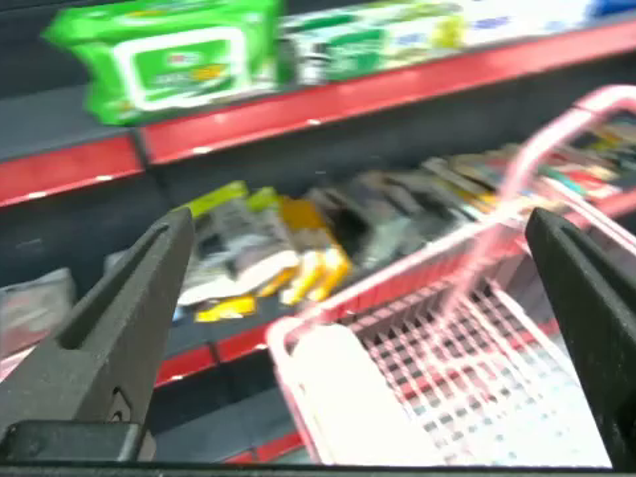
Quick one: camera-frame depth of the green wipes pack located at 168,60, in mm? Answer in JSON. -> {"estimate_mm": 434}
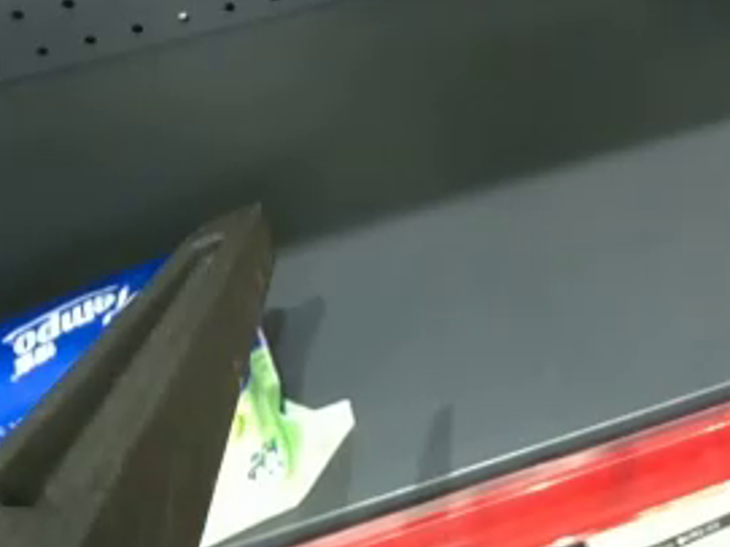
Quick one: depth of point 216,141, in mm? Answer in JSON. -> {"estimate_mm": 489}
